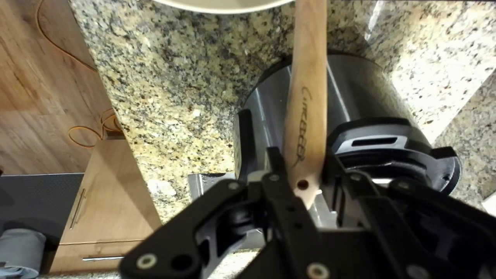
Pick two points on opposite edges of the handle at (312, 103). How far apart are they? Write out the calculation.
Actual span: about 2.1 cm
Edges: (287, 102), (327, 105)
Apparent span = sqrt((327 - 287)^2 + (105 - 102)^2) = 40 px
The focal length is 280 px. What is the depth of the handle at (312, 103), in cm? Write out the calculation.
Distance = focal length * actual span / apparent span = 280 * 2.1 / 40 = 14.7 cm
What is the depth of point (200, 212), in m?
0.103
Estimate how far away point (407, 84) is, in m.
0.462
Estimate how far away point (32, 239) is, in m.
2.652
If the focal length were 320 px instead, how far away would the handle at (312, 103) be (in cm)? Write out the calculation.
Distance = focal length * actual span / apparent span = 320 * 2.1 / 40 = 16.8 cm
